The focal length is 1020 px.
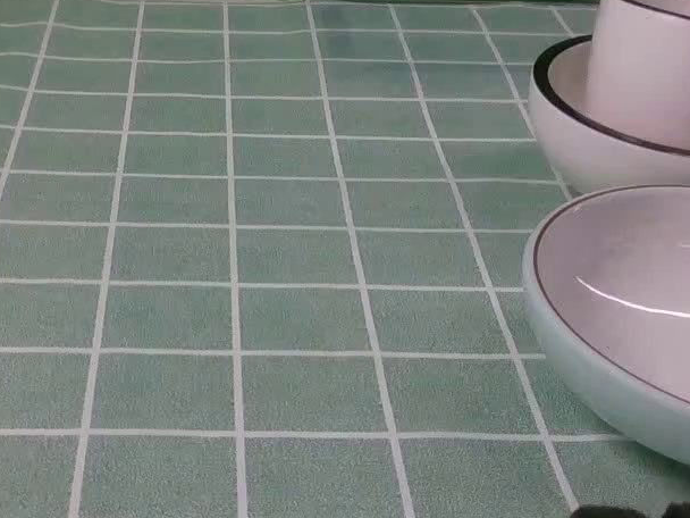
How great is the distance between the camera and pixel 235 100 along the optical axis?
0.498 meters

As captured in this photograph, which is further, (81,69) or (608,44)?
(81,69)

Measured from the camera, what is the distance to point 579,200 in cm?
36.3

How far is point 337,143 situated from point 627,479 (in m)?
0.215

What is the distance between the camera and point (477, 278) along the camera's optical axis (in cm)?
39.2

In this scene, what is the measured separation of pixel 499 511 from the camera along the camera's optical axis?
29.7 cm

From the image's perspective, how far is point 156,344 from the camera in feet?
1.120

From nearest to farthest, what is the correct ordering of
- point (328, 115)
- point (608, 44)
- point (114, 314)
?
point (114, 314), point (608, 44), point (328, 115)

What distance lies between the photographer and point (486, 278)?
393mm

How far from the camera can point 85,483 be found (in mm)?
288

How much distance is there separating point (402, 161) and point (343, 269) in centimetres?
9.0

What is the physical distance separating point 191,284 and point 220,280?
1.1cm

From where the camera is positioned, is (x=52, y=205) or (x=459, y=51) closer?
(x=52, y=205)

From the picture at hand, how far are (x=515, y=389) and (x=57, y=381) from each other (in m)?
0.150

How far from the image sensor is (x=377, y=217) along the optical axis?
42.2 cm

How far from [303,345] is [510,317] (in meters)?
0.077

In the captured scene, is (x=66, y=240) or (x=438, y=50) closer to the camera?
(x=66, y=240)

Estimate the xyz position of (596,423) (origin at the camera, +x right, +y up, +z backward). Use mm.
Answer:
(80, -53, -334)

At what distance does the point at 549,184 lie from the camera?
45.6 cm

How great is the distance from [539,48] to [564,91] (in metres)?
0.166

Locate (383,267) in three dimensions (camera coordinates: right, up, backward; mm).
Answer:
(14, -3, -393)

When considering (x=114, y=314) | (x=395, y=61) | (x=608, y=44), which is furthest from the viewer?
(x=395, y=61)

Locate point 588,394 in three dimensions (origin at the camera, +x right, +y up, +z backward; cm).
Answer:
(7.2, -4.0, -31.0)
